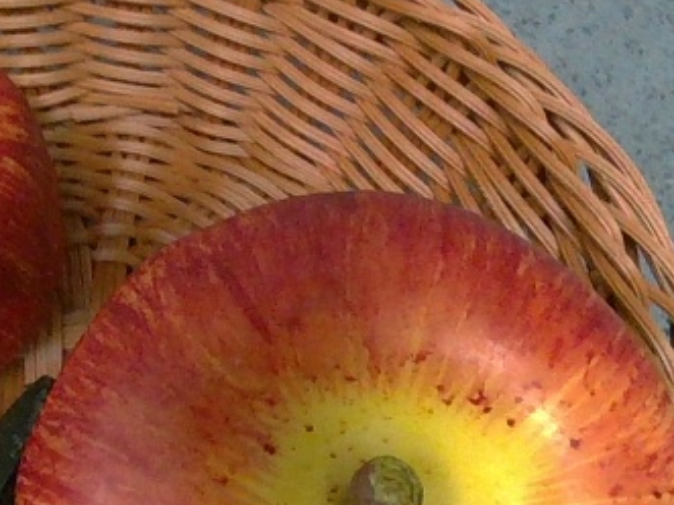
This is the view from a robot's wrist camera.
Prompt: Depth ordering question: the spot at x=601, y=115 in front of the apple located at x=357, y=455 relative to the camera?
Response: No.

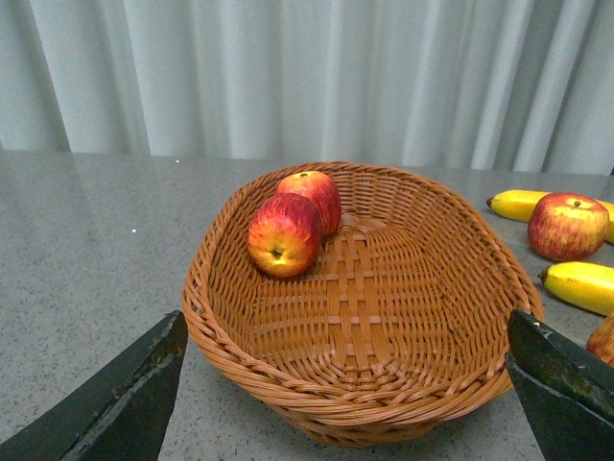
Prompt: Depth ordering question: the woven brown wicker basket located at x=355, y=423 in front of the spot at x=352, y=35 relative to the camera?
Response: Yes.

